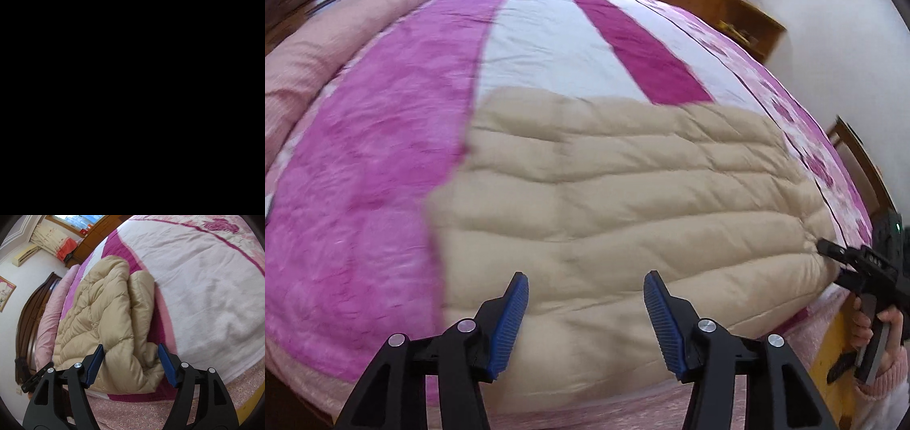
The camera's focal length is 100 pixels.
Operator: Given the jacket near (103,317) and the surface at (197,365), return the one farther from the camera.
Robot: The jacket near (103,317)
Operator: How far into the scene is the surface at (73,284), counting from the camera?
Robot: 1030 millimetres
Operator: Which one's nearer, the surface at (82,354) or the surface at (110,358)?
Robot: The surface at (110,358)
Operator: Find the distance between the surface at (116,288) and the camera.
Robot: 135 millimetres
